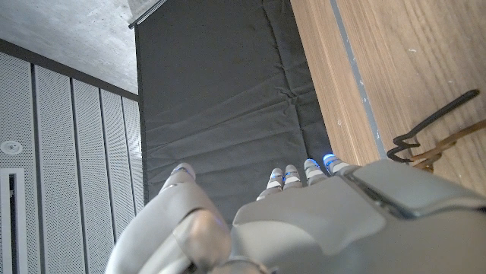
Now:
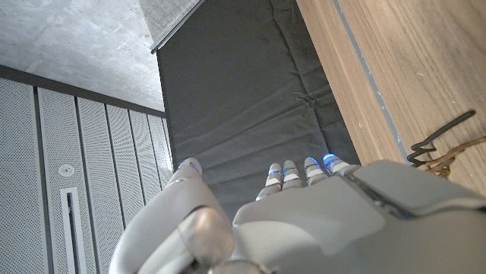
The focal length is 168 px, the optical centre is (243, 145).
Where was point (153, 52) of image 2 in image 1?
[131, 27]
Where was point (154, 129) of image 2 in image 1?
[127, 113]
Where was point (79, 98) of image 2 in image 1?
[37, 66]
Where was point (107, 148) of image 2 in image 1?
[68, 127]
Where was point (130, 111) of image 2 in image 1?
[102, 90]
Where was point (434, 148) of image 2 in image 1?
[418, 144]
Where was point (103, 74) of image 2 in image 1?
[70, 43]
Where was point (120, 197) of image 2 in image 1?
[80, 184]
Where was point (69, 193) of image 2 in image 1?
[12, 175]
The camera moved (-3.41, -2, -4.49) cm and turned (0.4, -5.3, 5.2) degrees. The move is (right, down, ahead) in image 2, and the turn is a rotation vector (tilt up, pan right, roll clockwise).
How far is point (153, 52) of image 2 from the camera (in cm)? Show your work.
In image 1: (131, 27)
Lens distortion: small, but non-square pixels can throw off triangulation
Depth ≈ 118.6 cm
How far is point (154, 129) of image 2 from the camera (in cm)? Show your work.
In image 1: (127, 113)
Lens distortion: small
Without the rotation = (127, 113) rotated by (-0.4, 5.3, -5.2) degrees = (147, 125)
Disparity in x = 147 − 154 = -7 px, too small to triangulate
Depth ≈ 179.5 cm
